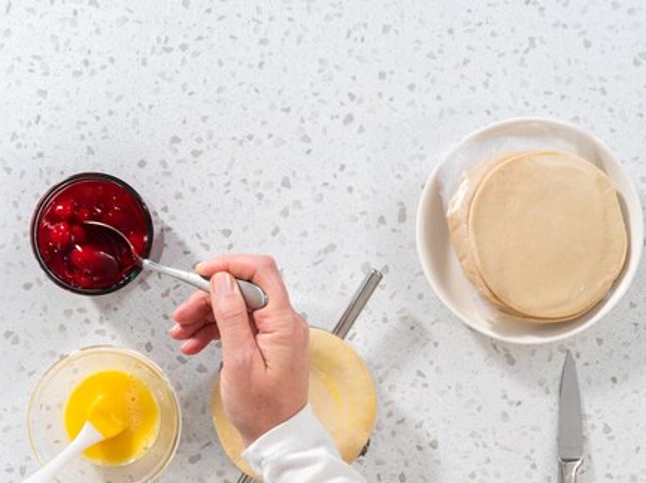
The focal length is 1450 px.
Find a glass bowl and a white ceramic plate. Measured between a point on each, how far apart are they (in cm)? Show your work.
Glass bowl: pixel (57, 434), depth ~ 110.4 cm
White ceramic plate: pixel (449, 264), depth ~ 111.8 cm
Difference across the image ~ 32.7 cm
Depth difference = 111.8 - 110.4 = 1.4 cm
Distance = sqrt(difference across the image**2 + depth difference**2) = sqrt(32.7**2 + 1.4**2) = 32.7 cm
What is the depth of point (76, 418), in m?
1.093
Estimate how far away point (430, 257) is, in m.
1.110
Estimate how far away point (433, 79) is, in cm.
112.7
